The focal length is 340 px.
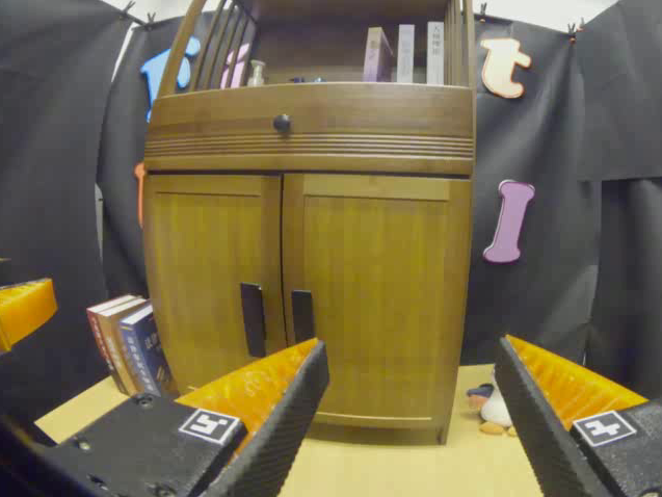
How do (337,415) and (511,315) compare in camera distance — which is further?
(511,315)

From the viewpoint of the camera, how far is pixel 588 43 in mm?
719

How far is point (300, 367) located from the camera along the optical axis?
5.33 inches

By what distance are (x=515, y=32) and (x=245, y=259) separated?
130.3cm

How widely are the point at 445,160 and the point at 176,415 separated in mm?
447

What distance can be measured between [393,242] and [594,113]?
3.267 feet

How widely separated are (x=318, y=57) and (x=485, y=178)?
2.209ft

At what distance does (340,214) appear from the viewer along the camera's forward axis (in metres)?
0.470

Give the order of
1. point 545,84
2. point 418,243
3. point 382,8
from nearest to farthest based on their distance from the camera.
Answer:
1. point 418,243
2. point 382,8
3. point 545,84

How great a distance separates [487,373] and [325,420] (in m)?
0.508

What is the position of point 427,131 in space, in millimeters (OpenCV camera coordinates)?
(132, -188, 427)

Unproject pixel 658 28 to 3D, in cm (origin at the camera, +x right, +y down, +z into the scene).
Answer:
(84.2, -67.9, 34.7)

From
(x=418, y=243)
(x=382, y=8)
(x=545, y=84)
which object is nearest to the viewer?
(x=418, y=243)

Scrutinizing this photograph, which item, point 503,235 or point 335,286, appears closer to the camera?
point 335,286

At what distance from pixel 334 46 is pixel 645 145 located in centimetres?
95.2

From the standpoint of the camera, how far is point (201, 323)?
0.547 m

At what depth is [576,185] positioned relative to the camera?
0.904 m

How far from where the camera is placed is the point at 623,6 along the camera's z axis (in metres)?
0.452

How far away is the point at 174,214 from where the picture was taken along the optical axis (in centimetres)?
51.5

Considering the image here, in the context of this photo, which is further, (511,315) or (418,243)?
(511,315)

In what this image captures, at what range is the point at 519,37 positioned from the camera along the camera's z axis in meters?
0.868

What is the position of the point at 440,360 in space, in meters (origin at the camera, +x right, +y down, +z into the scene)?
(0.165, 0.209, 0.487)

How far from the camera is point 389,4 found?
0.637m
